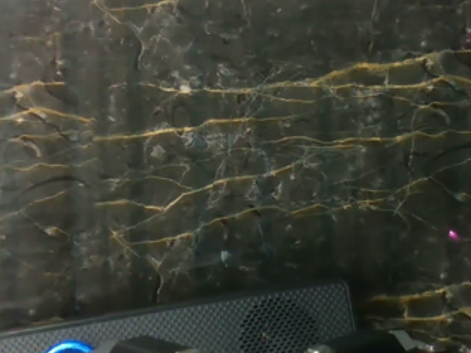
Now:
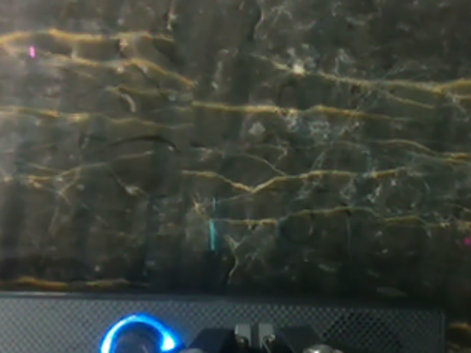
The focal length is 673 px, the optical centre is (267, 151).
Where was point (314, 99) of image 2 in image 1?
[205, 114]
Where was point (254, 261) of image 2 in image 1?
[179, 275]
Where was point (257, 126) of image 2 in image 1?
[158, 148]
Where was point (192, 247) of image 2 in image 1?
[117, 274]
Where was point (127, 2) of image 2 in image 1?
[16, 56]
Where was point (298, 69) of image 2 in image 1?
[185, 89]
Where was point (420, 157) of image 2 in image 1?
[312, 149]
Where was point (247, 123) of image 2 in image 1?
[148, 147]
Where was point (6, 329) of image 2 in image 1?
out of view
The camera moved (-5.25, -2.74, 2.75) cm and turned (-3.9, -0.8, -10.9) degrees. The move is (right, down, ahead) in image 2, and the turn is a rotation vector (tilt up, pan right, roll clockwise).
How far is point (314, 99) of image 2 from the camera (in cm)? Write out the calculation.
Match in image 1: (205, 114)
Lens distortion: small
Without the rotation = (205, 114) rotated by (3.9, 0.8, 10.9) degrees = (227, 58)
Parallax in x = 227 - 314 = -87 px
Pixels from centre = 227 - 267 = -40 px
Depth = (focal length * move right - pixels from centre * move ahead) / parallax = (673 * (-5.25) - (-40) * 2.75) / (-87) = (-3533.25 - (-110)) / (-87) = -3423.25 / (-87) = 39.3 cm
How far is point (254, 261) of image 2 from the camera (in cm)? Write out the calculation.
Match in image 1: (179, 275)
Lens distortion: small
Without the rotation = (179, 275) rotated by (3.9, 0.8, 10.9) degrees = (172, 211)
Parallax in x = 172 - 254 = -82 px
Pixels from centre = 172 - 267 = -95 px
Depth = (focal length * move right - pixels from centre * move ahead) / parallax = (673 * (-5.25) - (-95) * 2.75) / (-82) = (-3533.25 - (-261.25)) / (-82) = -3272 / (-82) = 39.9 cm
